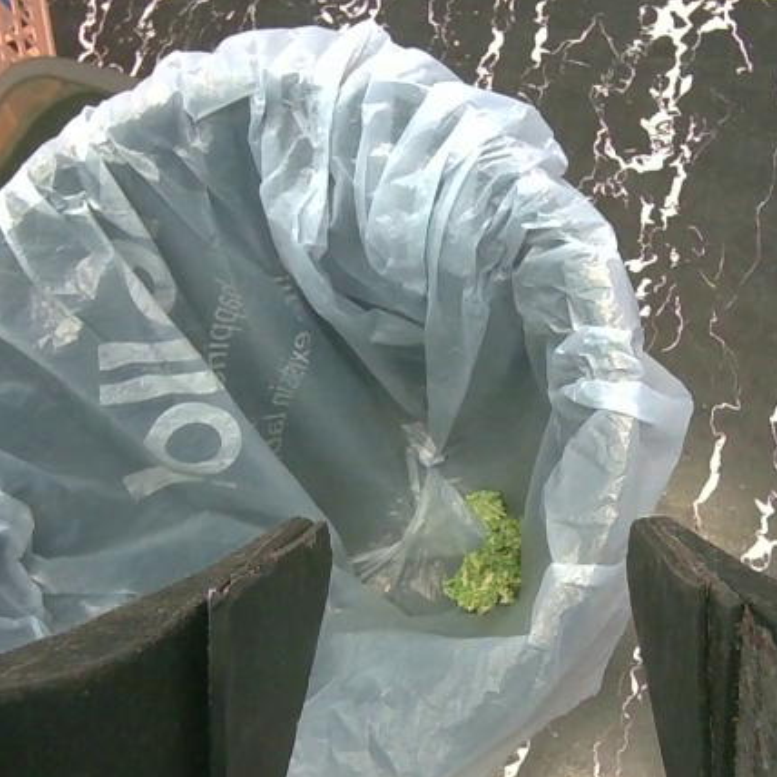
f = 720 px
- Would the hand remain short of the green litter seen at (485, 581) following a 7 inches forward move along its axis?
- No
